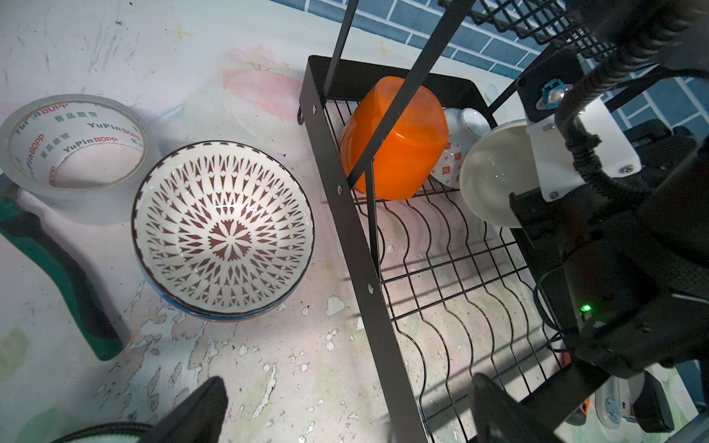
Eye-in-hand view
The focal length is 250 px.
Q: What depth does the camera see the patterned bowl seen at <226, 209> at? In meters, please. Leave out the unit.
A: 0.211
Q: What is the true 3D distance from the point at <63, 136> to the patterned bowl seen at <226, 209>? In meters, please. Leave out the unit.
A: 0.155
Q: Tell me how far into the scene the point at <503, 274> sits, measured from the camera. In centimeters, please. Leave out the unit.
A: 34.8
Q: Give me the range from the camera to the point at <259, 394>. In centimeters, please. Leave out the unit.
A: 21.6
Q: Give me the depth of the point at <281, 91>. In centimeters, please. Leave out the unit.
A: 34.3
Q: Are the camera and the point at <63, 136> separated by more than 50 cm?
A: No.
